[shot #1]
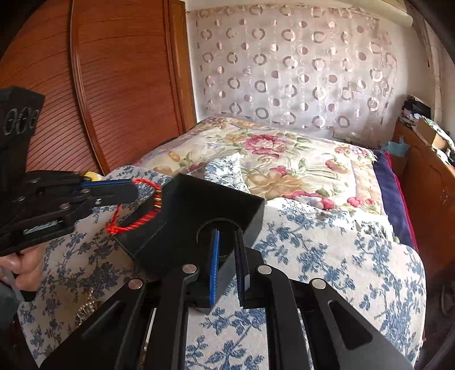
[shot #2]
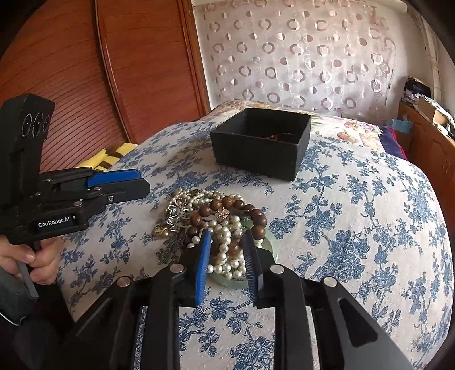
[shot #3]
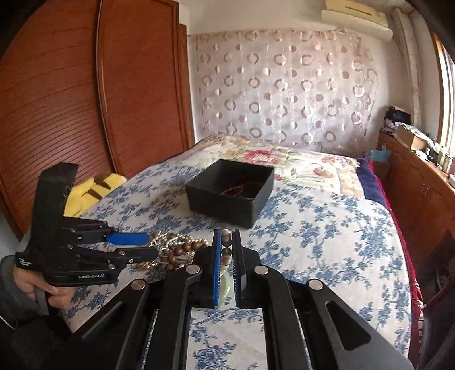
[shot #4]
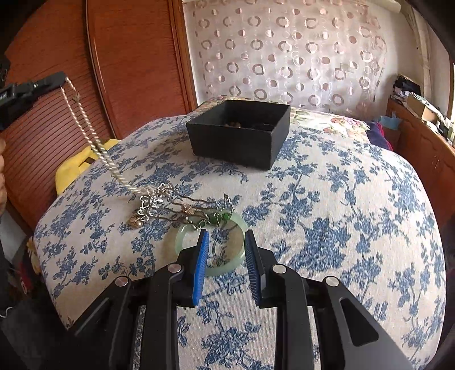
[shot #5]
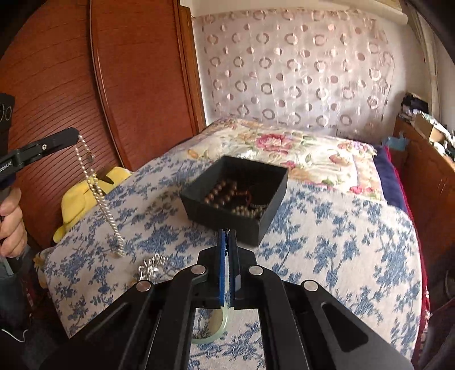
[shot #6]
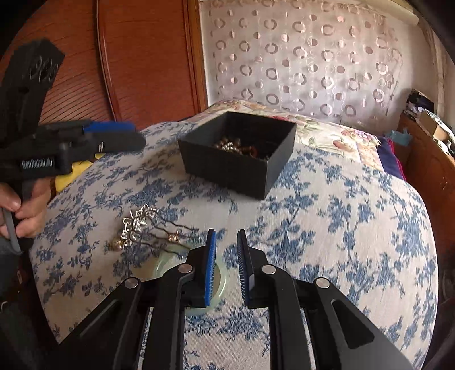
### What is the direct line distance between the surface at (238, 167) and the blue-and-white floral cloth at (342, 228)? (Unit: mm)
approximately 138 mm

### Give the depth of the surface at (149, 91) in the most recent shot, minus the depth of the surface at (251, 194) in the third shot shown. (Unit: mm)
527 mm

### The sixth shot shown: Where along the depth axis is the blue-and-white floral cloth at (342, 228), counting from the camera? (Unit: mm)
approximately 165 mm

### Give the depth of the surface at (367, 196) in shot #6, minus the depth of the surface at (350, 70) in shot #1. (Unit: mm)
-889 mm

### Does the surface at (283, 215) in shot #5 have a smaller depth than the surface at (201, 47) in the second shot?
yes

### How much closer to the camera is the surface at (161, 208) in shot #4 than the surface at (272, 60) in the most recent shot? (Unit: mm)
1312 mm

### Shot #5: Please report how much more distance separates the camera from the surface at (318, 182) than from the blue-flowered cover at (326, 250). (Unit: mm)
approximately 530 mm

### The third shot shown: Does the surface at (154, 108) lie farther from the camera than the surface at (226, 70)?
no

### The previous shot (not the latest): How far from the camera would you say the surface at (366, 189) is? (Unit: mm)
approximately 665 mm

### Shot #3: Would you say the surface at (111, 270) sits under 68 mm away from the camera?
no

